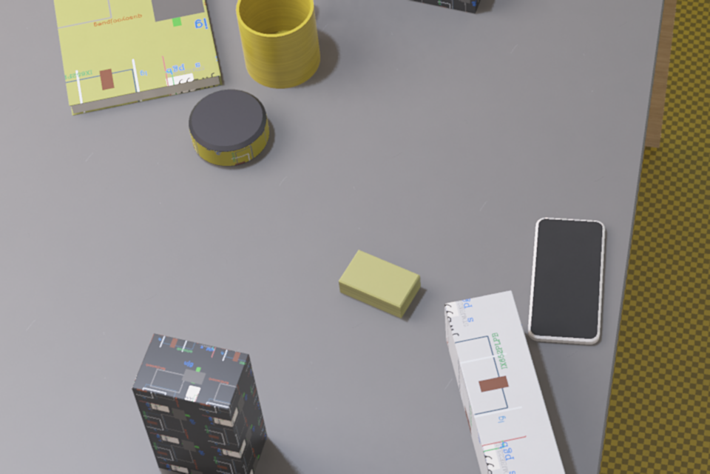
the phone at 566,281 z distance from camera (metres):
1.8
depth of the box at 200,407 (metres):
1.6
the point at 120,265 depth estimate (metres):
1.9
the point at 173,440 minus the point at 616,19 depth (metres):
-0.3
